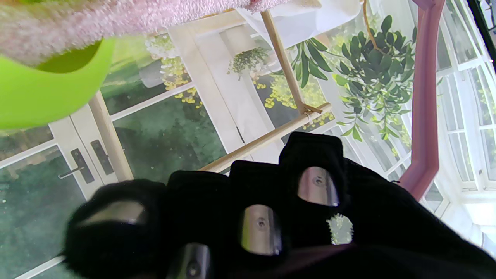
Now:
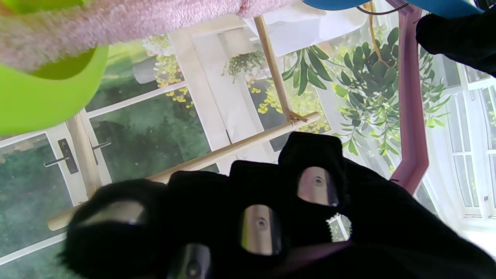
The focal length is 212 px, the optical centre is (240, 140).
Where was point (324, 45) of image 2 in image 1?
[322, 37]
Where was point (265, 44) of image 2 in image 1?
[274, 38]
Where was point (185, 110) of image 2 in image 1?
[195, 110]
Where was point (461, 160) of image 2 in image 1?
[456, 137]
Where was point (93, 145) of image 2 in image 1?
[106, 153]
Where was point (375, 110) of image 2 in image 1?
[374, 96]
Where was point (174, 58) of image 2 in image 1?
[180, 59]
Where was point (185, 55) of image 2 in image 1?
[190, 56]
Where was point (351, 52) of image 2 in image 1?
[348, 42]
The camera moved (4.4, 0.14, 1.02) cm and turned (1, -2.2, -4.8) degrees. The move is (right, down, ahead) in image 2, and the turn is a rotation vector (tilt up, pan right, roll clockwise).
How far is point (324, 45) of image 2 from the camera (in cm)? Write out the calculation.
Match in image 1: (322, 37)
Lens distortion: small
With the camera's turn undone = (322, 37) rotated by (-1, 2.2, 4.8) degrees = (339, 47)
Parallax in x = 339 − 324 = 15 px
Pixels from centre = 339 − 240 = 99 px
Depth = (focal length × move right − pixels from centre × move ahead) ÷ parallax = (212 × 4.4 − 99 × 1.02) ÷ 15 = (932.8 − 100.98) ÷ 15 = 831.82 ÷ 15 = 55.5 cm
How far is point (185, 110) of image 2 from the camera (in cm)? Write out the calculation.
Match in image 1: (195, 110)
Lens distortion: small
With the camera's turn undone = (195, 110) rotated by (-1, 2.2, 4.8) degrees = (206, 111)
Parallax in x = 206 − 185 = 21 px
Pixels from centre = 206 − 240 = -34 px
Depth = (focal length × move right − pixels from centre × move ahead) ÷ parallax = (212 × 4.4 − (-34) × 1.02) ÷ 21 = (932.8 − (-34.68)) ÷ 21 = 967.48 ÷ 21 = 46.1 cm
